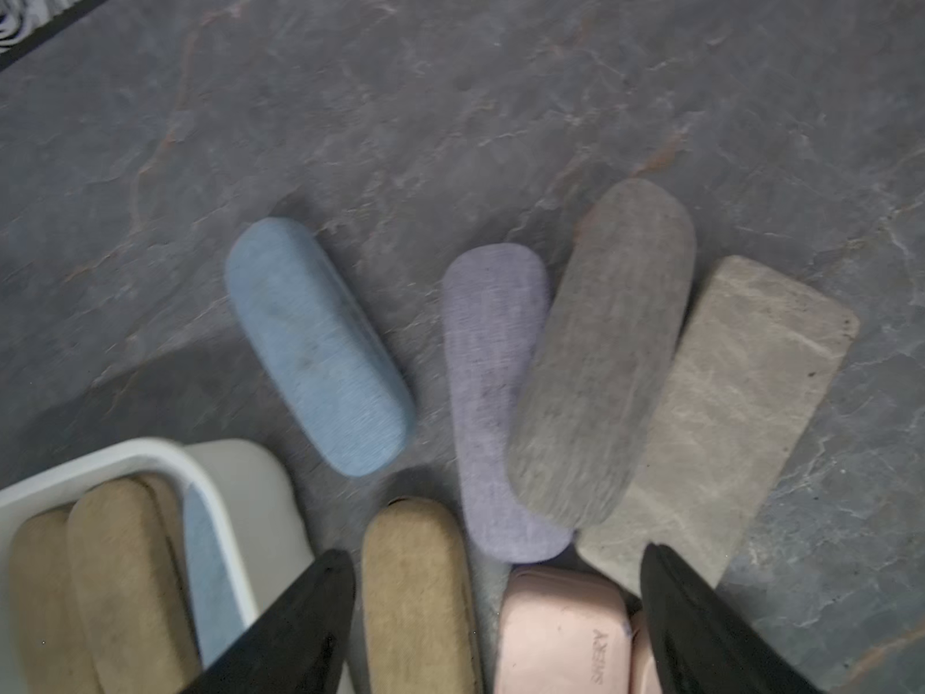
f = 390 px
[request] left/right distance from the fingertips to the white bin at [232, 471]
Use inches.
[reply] left: 5.9 inches
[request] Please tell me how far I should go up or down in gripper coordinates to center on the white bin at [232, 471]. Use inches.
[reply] down: 2.6 inches
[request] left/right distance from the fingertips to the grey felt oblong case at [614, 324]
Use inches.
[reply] right: 2.0 inches
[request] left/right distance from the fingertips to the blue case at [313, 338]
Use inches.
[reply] left: 4.2 inches
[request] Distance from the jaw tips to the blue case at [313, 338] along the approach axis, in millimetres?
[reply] approximately 138 millimetres
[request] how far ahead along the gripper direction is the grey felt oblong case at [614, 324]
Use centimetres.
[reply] approximately 9.5 centimetres
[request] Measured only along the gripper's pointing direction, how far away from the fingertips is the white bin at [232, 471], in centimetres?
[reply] approximately 10.0 centimetres
